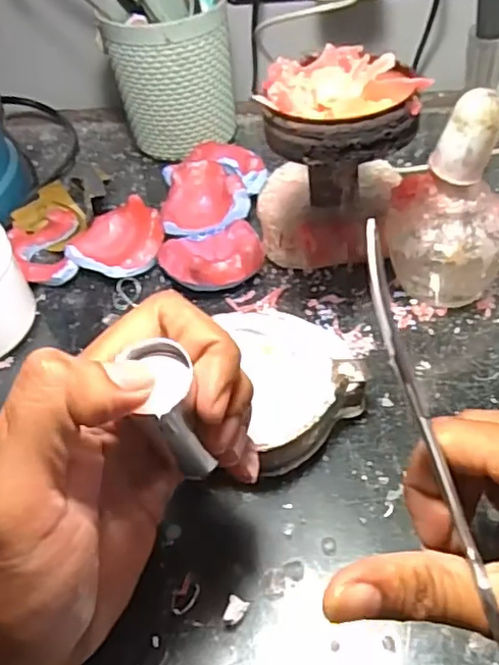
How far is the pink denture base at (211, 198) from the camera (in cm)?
45.3
